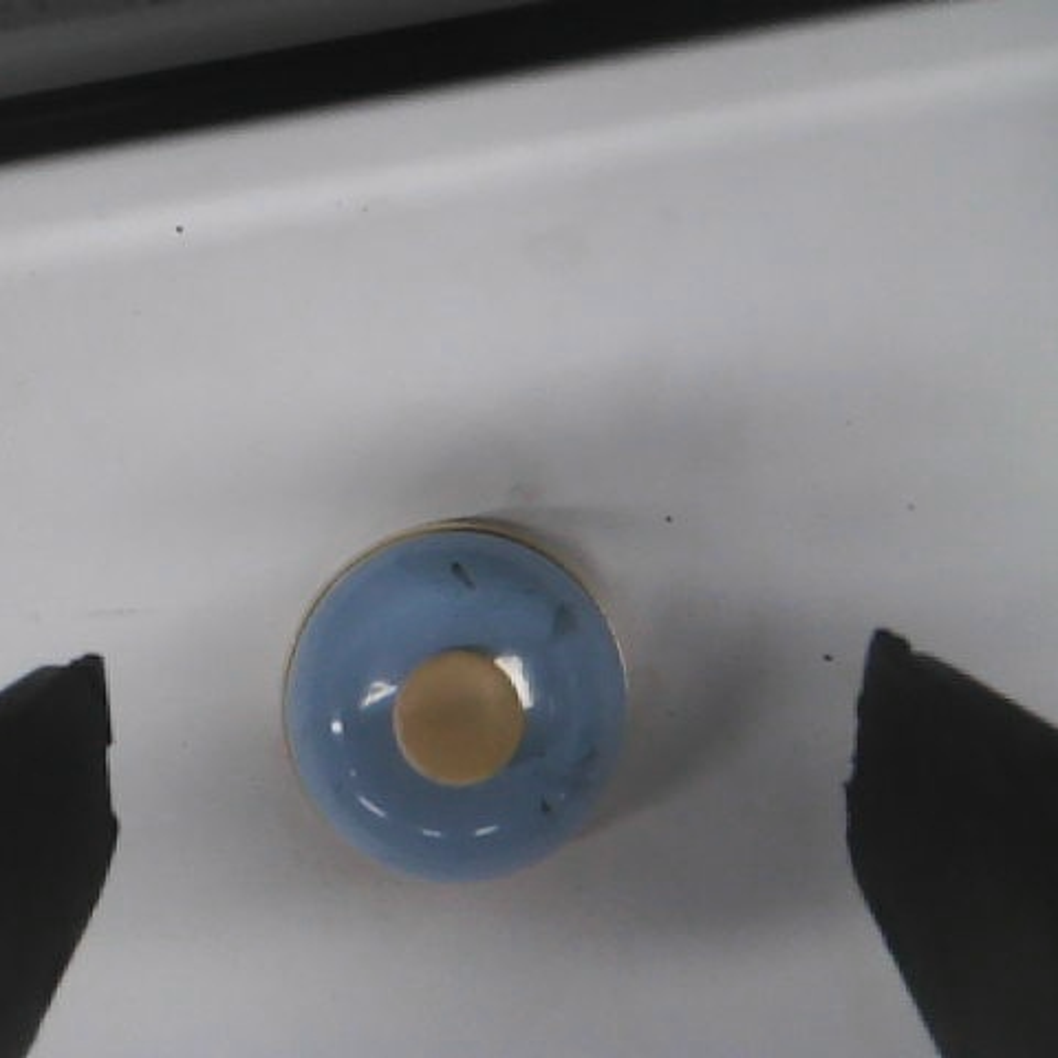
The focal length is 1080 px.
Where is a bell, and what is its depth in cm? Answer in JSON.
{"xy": [457, 702], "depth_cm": 17.5}
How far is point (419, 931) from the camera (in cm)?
20.9
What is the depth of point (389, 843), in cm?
18.1
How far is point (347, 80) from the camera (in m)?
0.229
